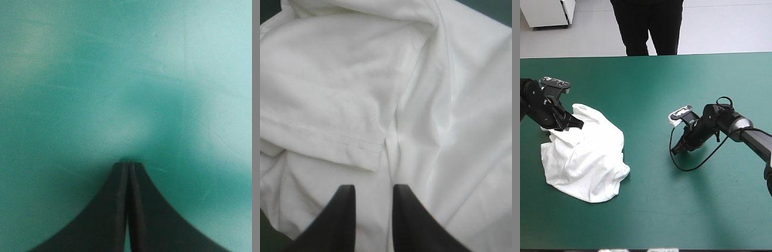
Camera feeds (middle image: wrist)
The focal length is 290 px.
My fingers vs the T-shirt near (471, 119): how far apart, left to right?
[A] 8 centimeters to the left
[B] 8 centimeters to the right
[B]
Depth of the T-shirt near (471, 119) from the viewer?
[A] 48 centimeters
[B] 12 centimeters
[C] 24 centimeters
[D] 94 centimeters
[C]
